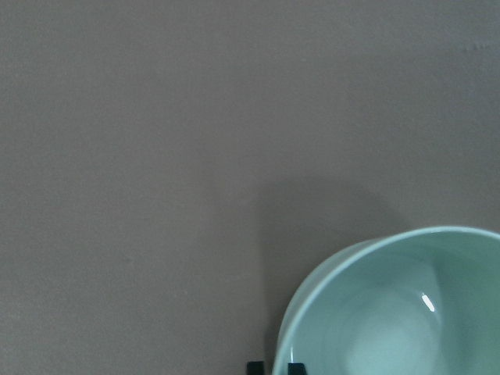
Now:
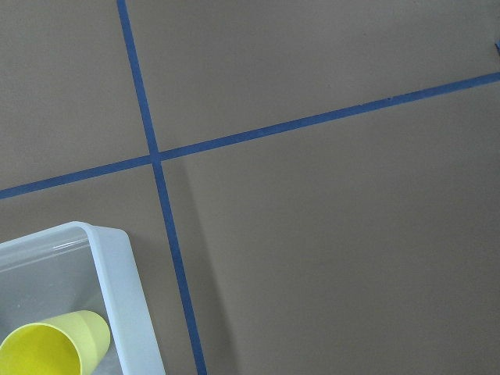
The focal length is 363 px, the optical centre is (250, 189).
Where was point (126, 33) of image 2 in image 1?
out of view
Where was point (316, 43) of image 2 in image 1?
out of view
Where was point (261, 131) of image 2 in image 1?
out of view
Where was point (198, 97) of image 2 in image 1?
out of view
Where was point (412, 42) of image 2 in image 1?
out of view
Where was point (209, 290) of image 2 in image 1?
out of view
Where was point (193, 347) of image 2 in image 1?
out of view
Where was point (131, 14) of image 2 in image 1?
out of view
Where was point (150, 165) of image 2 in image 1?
out of view
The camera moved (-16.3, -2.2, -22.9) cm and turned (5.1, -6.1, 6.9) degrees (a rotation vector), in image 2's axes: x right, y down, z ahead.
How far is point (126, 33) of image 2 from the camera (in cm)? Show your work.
Same point in image 1: out of view, so can't triangulate
Depth by eye ≈ 40.8 cm
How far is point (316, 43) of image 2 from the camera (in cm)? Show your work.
Same point in image 1: out of view, so can't triangulate
Depth by eye ≈ 40.3 cm
